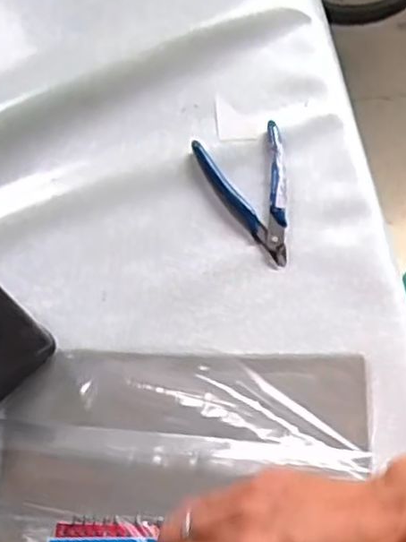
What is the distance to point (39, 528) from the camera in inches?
18.59

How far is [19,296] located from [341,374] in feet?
0.82

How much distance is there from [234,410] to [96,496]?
0.12m

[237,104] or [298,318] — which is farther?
[237,104]

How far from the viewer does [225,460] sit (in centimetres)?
44.5

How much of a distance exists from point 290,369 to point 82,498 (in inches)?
6.84

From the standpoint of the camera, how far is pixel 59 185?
1.928 feet

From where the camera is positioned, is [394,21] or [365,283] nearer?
[365,283]

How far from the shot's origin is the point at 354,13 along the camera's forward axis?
6.192ft

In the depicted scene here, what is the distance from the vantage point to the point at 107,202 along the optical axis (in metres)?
0.58

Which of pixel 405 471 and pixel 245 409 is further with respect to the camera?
pixel 245 409

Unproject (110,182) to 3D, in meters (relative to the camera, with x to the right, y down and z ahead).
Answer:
(-0.072, -0.066, 0.589)

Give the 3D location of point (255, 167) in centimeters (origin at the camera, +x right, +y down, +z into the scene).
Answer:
(4.3, -7.8, 58.2)

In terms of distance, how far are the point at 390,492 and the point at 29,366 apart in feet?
0.96

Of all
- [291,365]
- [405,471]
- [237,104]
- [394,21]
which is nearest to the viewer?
[405,471]

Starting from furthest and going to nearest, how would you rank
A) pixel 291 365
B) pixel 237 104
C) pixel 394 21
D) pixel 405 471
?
pixel 394 21 → pixel 237 104 → pixel 291 365 → pixel 405 471

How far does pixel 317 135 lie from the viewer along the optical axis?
23.63 inches

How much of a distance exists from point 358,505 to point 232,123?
0.38 m

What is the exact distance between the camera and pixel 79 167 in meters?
0.59

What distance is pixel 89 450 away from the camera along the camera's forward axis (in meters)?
0.46

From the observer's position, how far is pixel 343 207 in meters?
0.56

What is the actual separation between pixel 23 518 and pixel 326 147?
371 mm

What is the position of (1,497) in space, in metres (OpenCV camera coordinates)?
(-0.141, 0.158, 0.485)
